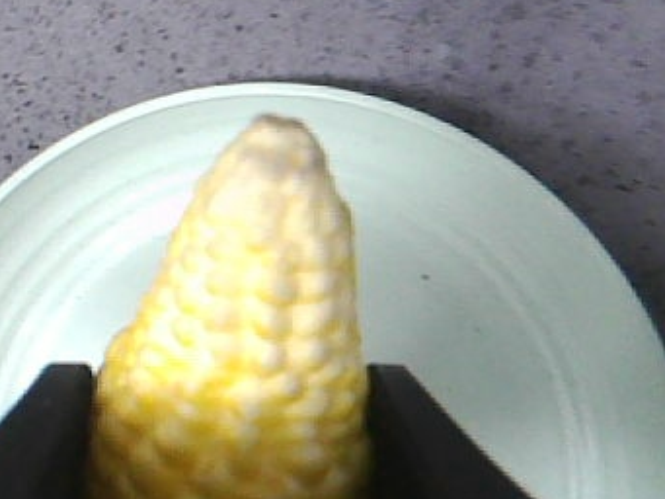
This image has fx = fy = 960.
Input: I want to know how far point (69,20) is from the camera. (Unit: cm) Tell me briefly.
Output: Judging by eye, point (69,20) is 26.8cm from the camera.
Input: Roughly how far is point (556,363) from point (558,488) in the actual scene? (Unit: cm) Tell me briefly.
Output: As the crow flies, point (556,363) to point (558,488) is 3.2cm.
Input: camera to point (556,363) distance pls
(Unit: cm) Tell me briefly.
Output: In this image, the depth of point (556,363) is roughly 24.8cm.
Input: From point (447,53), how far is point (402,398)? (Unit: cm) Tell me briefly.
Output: The real-world distance between point (447,53) and point (402,398) is approximately 17.5cm.
